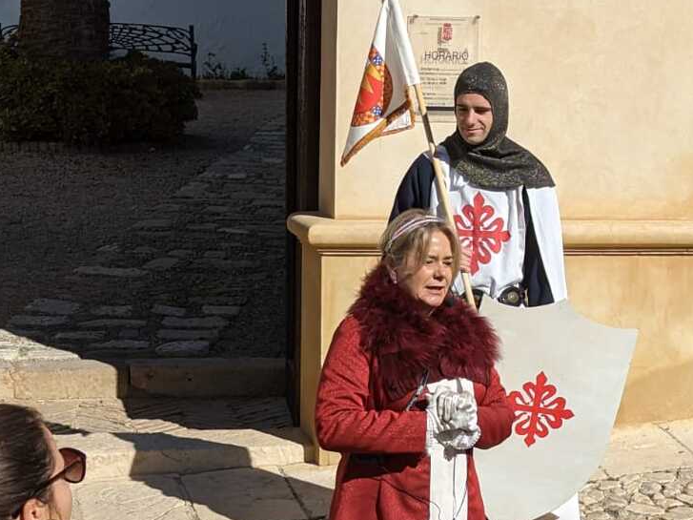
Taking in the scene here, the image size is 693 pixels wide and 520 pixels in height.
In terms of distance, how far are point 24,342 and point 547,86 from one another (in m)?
3.68

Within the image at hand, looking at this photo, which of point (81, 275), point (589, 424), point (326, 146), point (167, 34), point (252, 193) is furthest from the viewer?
point (167, 34)

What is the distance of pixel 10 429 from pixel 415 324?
1.71m

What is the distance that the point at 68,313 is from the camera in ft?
34.3

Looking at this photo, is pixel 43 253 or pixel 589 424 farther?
pixel 43 253

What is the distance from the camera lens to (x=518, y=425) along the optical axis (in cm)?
548

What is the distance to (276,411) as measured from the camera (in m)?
8.46

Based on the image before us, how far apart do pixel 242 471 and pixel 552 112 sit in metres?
2.27

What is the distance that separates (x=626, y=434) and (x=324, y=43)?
7.99ft

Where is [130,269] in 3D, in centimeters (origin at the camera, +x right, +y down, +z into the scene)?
(-155, 7, 1175)

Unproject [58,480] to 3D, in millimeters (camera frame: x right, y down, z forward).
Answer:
(-435, 335, 2472)

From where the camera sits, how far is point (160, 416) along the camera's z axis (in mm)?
8404

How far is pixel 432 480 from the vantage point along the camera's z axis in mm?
3948

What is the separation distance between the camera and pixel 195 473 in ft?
24.5

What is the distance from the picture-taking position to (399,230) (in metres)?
4.00

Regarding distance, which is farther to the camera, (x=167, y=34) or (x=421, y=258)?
(x=167, y=34)

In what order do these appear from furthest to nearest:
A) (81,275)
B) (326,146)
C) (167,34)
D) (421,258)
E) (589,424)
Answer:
(167,34) → (81,275) → (326,146) → (589,424) → (421,258)

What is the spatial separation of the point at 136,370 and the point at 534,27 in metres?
2.88

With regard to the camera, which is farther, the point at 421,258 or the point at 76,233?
the point at 76,233

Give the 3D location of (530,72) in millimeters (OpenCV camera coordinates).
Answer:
(884, -898, 7711)

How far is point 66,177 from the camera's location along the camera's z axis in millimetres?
15345

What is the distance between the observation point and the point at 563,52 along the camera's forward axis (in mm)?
7737

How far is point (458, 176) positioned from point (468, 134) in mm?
188
